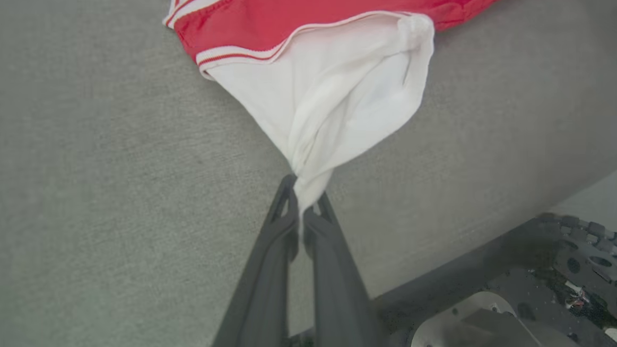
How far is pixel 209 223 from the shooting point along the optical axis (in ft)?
0.601

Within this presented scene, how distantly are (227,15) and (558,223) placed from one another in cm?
60.0

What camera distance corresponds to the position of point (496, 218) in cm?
23.2

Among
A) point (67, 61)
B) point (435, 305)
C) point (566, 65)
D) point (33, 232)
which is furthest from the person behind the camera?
point (435, 305)

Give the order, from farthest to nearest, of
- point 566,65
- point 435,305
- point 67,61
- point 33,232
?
point 435,305
point 566,65
point 67,61
point 33,232

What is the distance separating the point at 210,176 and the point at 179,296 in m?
0.082

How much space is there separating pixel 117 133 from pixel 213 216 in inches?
3.67

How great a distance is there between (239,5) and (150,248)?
197 millimetres

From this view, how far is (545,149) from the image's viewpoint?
232mm

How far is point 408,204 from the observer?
20.7 cm

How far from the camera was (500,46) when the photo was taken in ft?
0.778

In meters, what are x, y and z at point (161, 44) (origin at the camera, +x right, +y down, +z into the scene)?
(-0.120, -0.105, 0.208)

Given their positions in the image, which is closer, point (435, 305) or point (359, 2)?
point (359, 2)

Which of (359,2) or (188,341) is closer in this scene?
(188,341)

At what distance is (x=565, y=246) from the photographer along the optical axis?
409 mm

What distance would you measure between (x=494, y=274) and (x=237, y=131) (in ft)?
1.536

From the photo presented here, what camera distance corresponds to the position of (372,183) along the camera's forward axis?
0.202 metres

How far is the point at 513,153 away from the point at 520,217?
0.068 m

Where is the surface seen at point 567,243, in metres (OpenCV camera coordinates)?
(0.432, 0.119, 0.412)

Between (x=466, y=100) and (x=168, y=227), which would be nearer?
(x=168, y=227)

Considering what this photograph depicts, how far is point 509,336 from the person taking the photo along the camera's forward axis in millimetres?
299

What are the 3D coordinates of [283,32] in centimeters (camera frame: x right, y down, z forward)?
(-2.0, -11.3, 20.3)

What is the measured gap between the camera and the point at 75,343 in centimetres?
16.2
